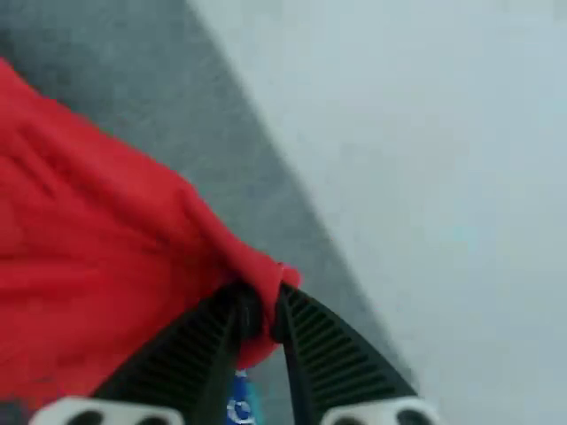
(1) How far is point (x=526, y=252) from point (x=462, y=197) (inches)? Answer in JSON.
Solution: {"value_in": 3.5}
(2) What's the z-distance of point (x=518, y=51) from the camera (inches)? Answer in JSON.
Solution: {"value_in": 13.6}
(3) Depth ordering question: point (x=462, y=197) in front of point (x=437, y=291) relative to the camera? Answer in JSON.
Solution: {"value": true}
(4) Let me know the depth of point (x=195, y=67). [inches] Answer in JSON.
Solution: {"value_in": 17.5}
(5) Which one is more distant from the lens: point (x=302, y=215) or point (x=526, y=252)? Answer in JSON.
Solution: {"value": "point (x=302, y=215)"}
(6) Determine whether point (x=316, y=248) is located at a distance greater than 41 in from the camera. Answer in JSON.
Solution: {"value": false}
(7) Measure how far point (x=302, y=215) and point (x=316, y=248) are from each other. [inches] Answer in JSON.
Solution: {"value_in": 2.0}
